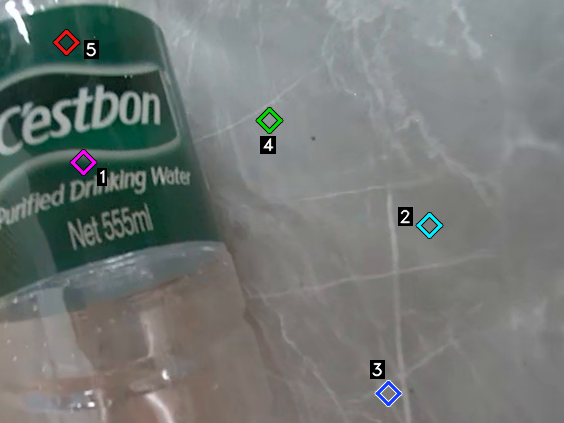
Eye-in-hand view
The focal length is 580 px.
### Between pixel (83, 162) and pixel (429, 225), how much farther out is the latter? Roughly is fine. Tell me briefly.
Estimated 4 centimeters.

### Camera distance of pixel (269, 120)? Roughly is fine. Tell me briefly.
Maybe 17 centimeters.

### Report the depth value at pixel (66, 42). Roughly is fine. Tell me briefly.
Estimated at 12 centimeters.

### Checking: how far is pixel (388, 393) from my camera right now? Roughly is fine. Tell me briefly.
That's 15 centimeters.

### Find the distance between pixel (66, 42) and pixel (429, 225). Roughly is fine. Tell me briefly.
It's about 10 centimeters.

